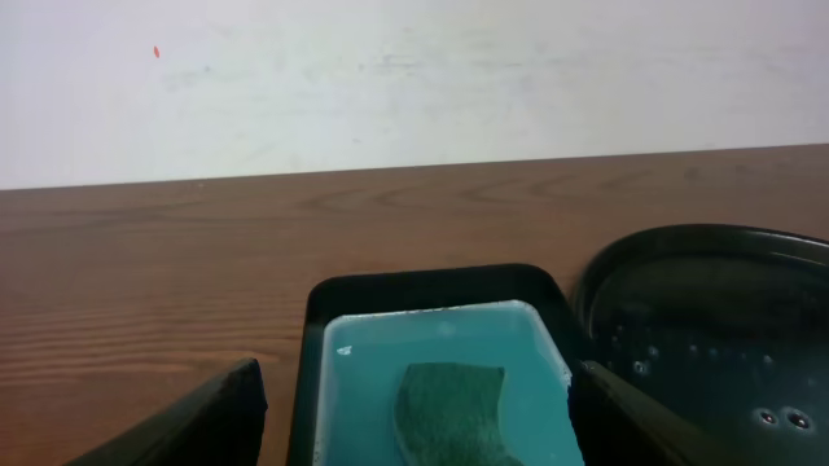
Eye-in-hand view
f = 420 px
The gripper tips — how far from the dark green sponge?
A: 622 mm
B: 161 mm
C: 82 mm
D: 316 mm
B
